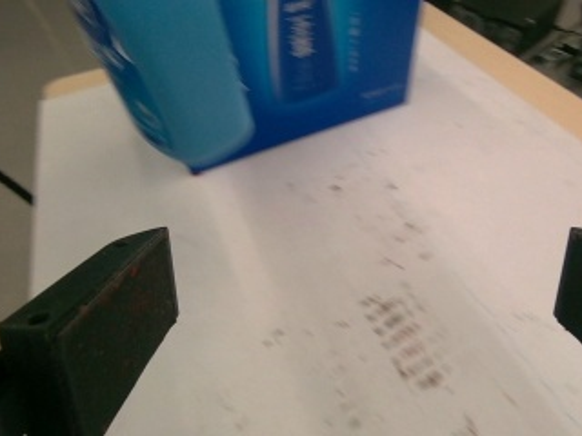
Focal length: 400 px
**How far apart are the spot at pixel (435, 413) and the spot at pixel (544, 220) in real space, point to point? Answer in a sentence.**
My estimate is 195 mm.

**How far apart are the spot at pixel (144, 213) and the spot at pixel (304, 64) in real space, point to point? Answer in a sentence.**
My estimate is 192 mm.

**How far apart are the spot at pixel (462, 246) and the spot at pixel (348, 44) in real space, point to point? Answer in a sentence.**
My estimate is 202 mm.

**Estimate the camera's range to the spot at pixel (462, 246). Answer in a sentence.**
I'd estimate 309 mm.

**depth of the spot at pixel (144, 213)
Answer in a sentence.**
It's about 358 mm away.

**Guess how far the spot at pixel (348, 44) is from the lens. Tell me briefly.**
Around 348 mm.

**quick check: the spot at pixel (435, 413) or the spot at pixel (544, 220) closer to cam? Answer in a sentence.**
Pretty sure it's the spot at pixel (435, 413).

